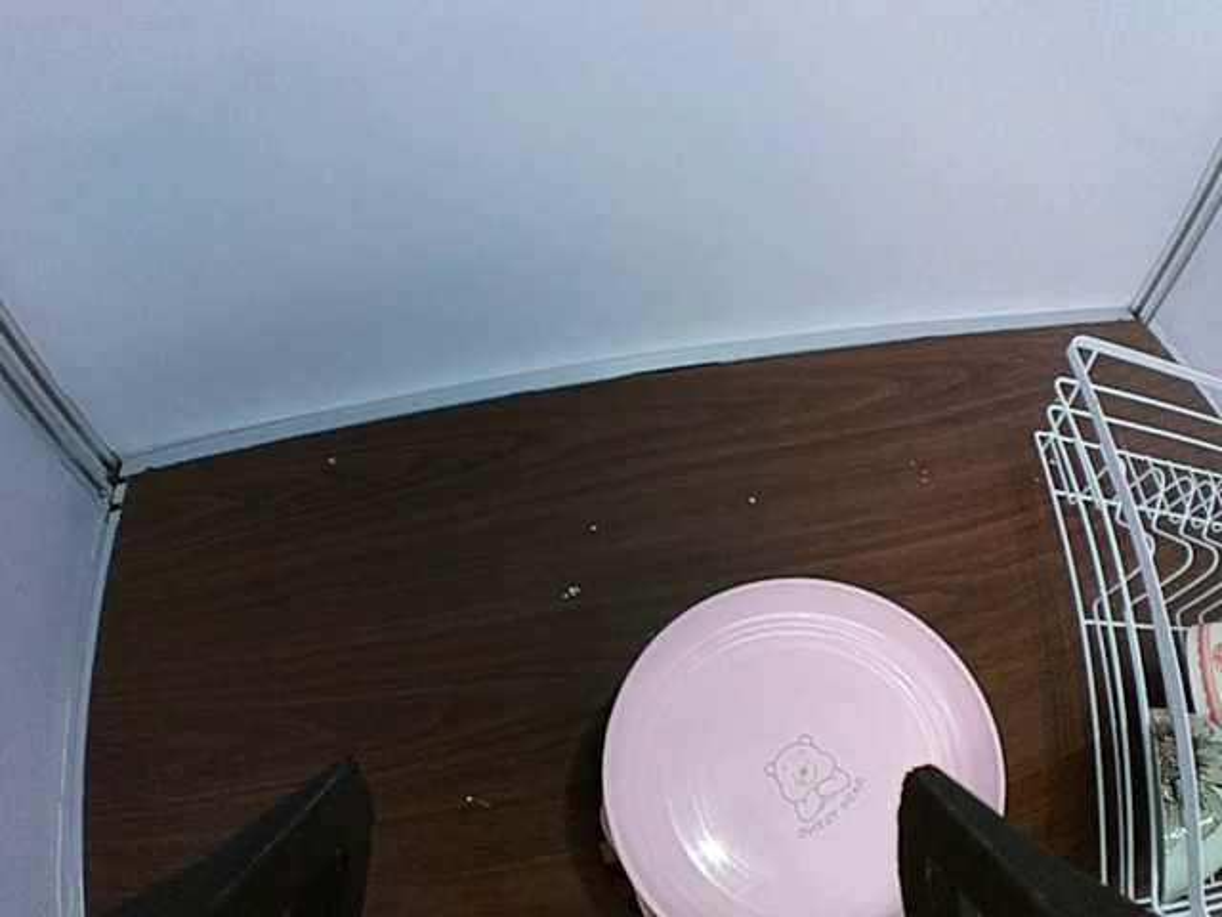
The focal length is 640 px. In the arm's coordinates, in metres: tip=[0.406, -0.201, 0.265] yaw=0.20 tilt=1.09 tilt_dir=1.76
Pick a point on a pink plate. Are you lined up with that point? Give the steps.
Pink plate: at (774, 717)
Going straight down, the gripper lands at: (619, 870)
Gap right in the image: about 0.075 m
Gap up in the image: about 0.076 m
Image right, in the arm's axes = (cos(yaw), sin(yaw)) = (cos(0.20), sin(0.20)) = (0.980, 0.199)
Image up, in the arm's axes = (-sin(yaw), cos(yaw)) = (-0.199, 0.980)
Move = gap right * image right + gap up * image up = 0.075 * (0.980, 0.199) + 0.076 * (-0.199, 0.980) = (0.058, 0.089) m
Target = tip + move = (0.406, -0.201) + (0.058, 0.089) = (0.464, -0.112) m
Distance to move = sqrt(0.058^2 + 0.089^2) = 0.106 m
Lined up (within 0.02 m)? 0.106 >= 0.02, so no
